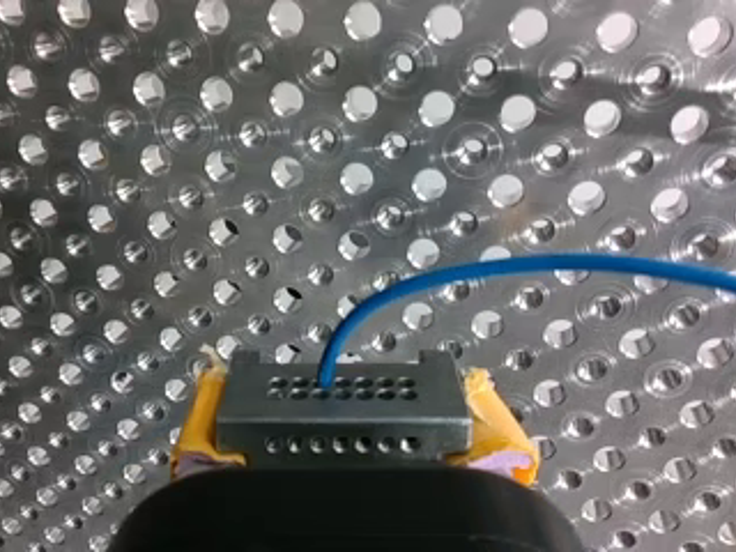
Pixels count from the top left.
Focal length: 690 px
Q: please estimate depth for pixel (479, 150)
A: About 18.4 cm
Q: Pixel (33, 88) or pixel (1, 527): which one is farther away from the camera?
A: Pixel (1, 527)
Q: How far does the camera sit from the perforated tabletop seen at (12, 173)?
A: About 21.2 cm
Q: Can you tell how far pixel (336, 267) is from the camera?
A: About 20.4 cm
